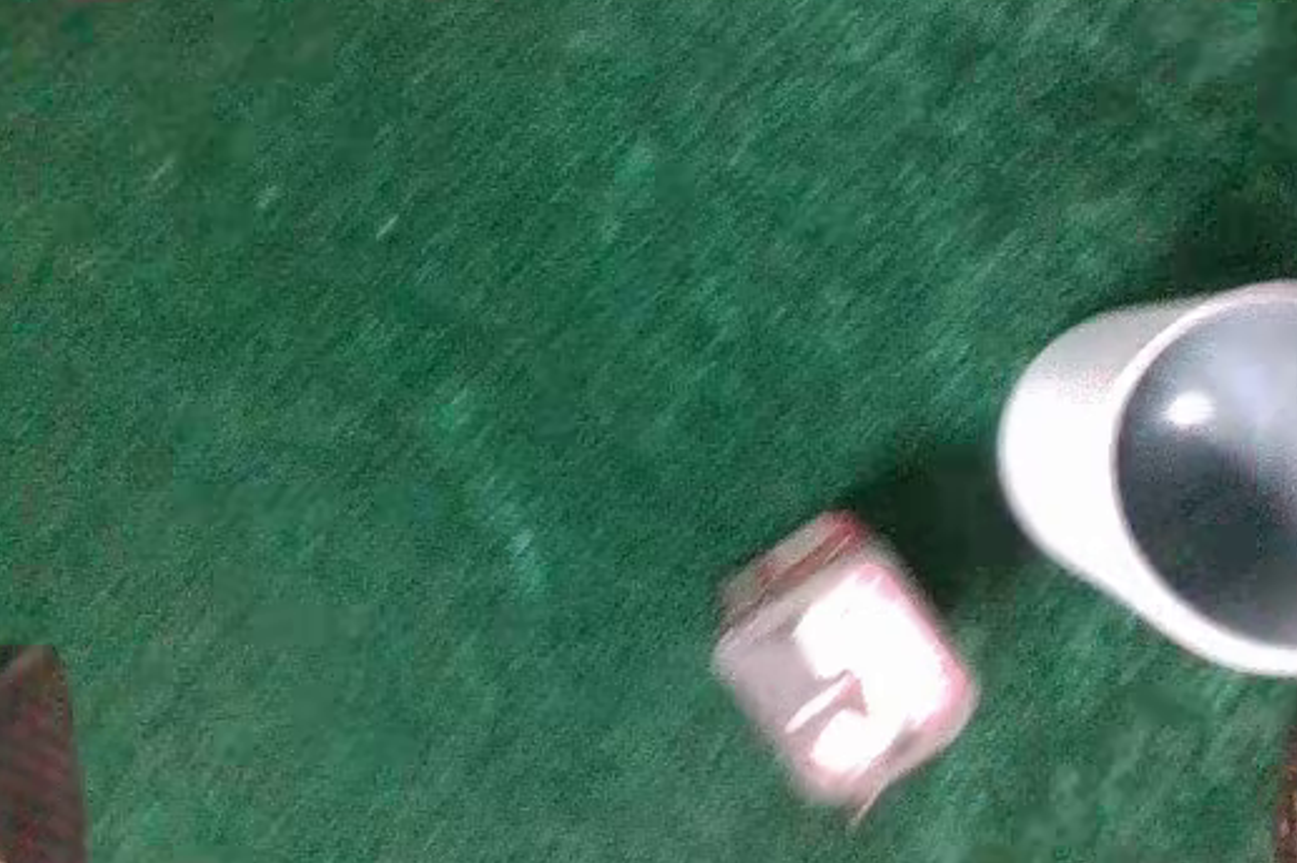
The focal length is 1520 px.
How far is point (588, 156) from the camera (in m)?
0.391
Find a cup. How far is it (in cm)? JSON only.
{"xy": [1207, 452], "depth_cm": 38.0}
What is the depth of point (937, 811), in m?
0.390
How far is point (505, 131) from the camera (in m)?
0.392
